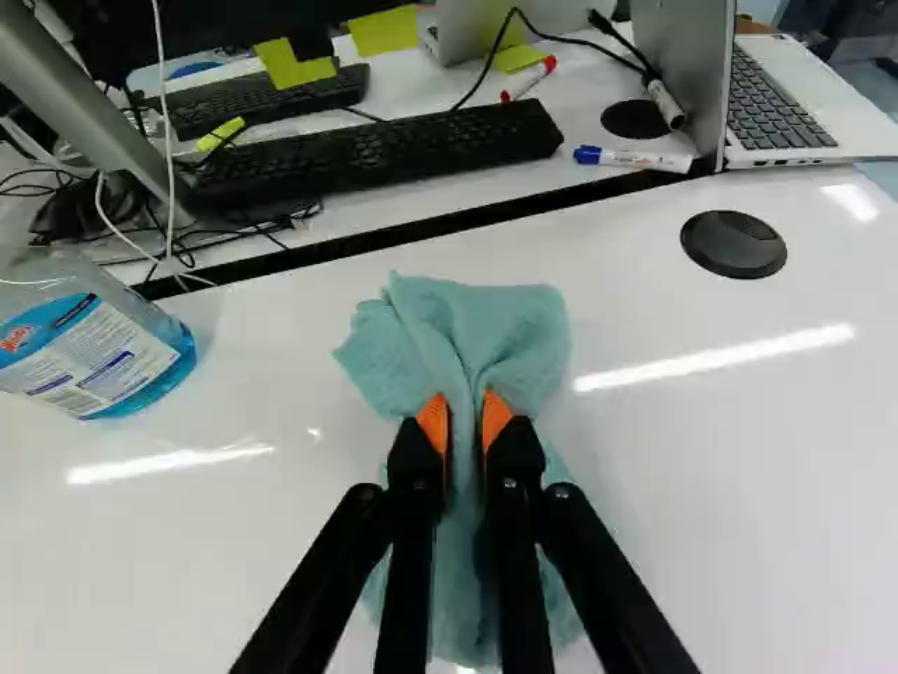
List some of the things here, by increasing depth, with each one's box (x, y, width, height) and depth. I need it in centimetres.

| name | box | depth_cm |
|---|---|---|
| black computer mouse | [681, 211, 106, 68] | 31.1 |
| black keyboard | [728, 45, 108, 105] | 37.5 |
| blue marker | [572, 145, 121, 29] | 37.5 |
| yellow sticky note | [254, 38, 83, 52] | 37.8 |
| yellow sticky note | [348, 4, 69, 54] | 38.0 |
| silver laptop | [631, 0, 267, 170] | 38.6 |
| black keyboard | [194, 100, 370, 108] | 38.8 |
| black round cable grommet | [601, 100, 70, 39] | 41.6 |
| yellow sticky note | [195, 117, 51, 35] | 46.3 |
| red marker | [500, 55, 57, 48] | 48.7 |
| silver laptop | [417, 0, 174, 66] | 49.7 |
| yellow sticky note | [492, 44, 57, 30] | 51.5 |
| black keyboard | [167, 63, 203, 77] | 53.1 |

